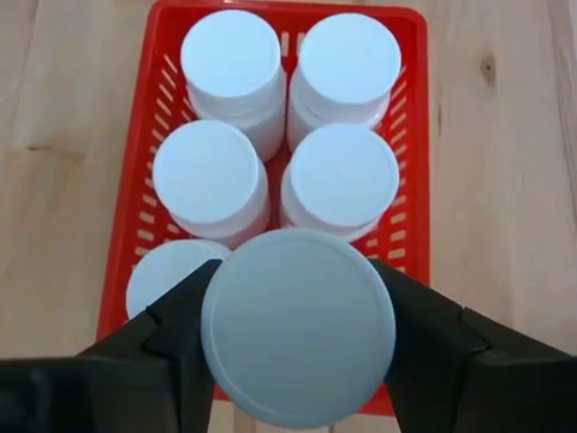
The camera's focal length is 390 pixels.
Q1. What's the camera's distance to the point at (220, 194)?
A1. 12.8 cm

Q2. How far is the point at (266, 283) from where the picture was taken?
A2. 7.5 cm

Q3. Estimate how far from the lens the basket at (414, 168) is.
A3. 14.9 cm

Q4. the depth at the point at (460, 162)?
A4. 20.8 cm

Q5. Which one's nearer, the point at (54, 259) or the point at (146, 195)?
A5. the point at (146, 195)

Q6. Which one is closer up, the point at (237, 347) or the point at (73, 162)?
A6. the point at (237, 347)

